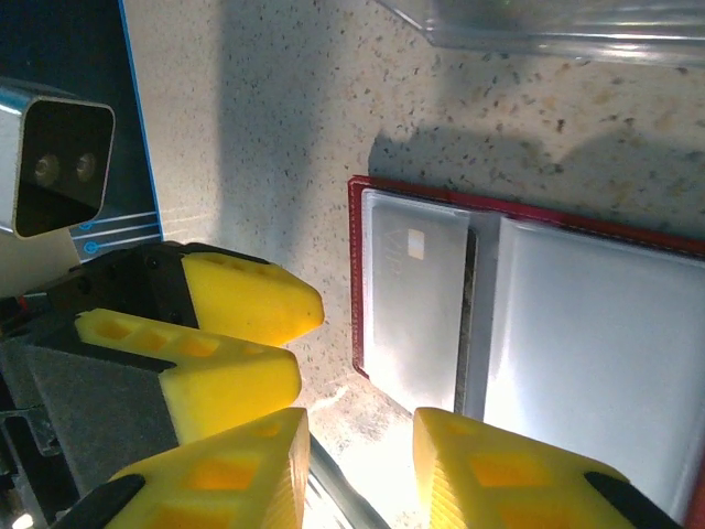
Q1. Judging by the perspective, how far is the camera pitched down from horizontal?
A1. 33 deg

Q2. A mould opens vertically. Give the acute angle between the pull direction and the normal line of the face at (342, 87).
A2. 0 deg

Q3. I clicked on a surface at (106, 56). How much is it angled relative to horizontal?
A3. 89 deg

